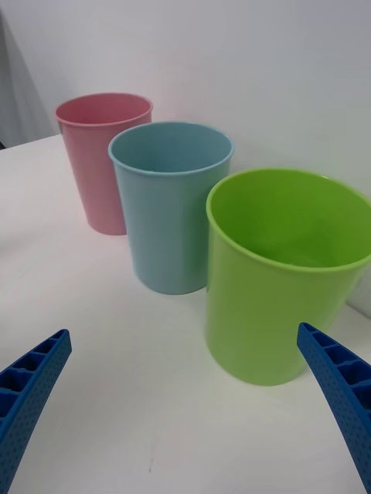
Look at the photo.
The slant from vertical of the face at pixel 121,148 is 9°.
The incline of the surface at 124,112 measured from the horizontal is 70°.
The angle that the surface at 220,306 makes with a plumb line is 3°.
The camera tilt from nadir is 48°.
